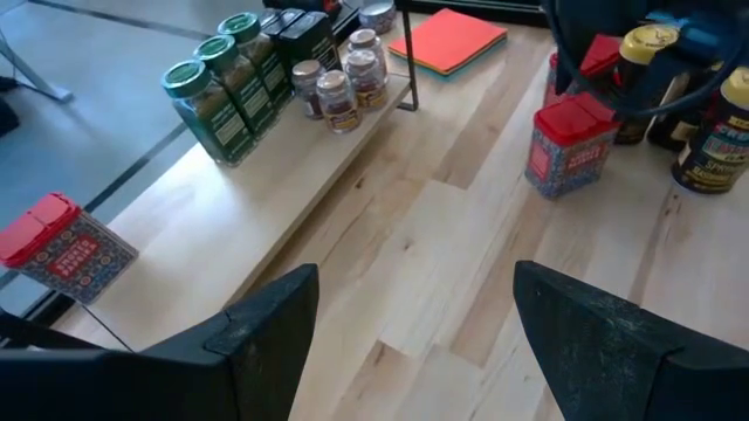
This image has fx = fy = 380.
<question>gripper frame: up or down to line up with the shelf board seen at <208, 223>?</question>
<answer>Down</answer>
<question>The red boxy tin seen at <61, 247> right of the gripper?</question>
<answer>No</answer>
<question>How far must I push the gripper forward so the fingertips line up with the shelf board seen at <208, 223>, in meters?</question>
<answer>0.261 m</answer>
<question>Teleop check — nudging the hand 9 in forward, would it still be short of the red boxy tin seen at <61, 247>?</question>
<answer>No</answer>
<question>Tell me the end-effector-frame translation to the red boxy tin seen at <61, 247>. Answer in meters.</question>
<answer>Left by 0.275 m, down by 0.078 m, forward by 0.188 m</answer>
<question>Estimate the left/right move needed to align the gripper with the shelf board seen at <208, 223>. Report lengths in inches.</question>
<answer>Left by 7.2 in</answer>
